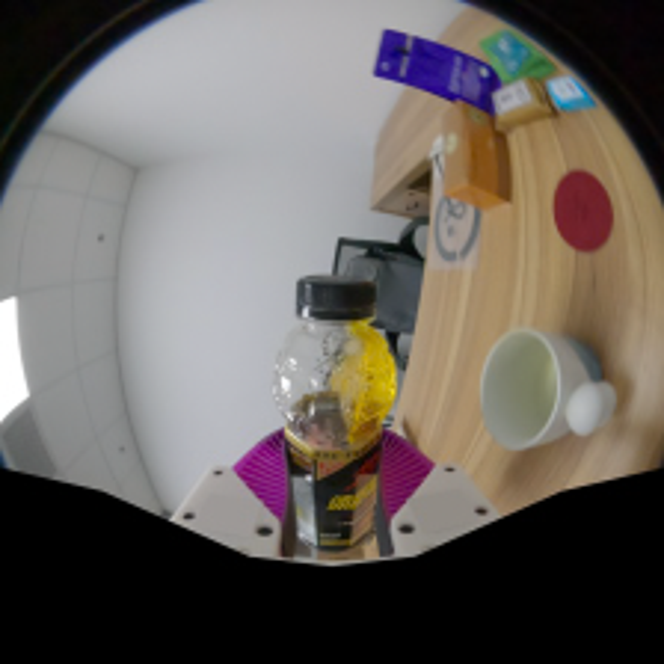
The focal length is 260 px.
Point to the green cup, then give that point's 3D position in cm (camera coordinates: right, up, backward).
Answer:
(538,386), at (19.9, -5.5, -18.8)

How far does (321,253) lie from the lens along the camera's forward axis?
1.58 m

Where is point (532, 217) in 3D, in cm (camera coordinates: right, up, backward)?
(23.3, 13.2, -21.1)

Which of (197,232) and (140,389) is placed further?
(140,389)

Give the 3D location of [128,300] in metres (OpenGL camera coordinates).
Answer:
(-1.614, 0.234, -1.547)

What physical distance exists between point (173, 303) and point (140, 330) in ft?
1.35

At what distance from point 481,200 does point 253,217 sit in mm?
1516

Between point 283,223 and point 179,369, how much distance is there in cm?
129.1

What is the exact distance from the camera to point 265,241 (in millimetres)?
1536

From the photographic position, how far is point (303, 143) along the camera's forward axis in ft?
4.22

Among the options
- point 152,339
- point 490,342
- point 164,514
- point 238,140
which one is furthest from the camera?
point 164,514

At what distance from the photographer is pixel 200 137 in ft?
3.55

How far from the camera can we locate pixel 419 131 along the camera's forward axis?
0.54 metres

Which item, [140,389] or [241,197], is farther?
[140,389]

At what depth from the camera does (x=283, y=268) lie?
1.58 metres

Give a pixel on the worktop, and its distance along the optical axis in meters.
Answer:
[475,297], 0.341 meters

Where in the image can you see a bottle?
(339, 386)

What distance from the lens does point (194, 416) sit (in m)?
1.78

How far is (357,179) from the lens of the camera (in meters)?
1.48

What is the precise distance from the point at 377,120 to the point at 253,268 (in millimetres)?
1161
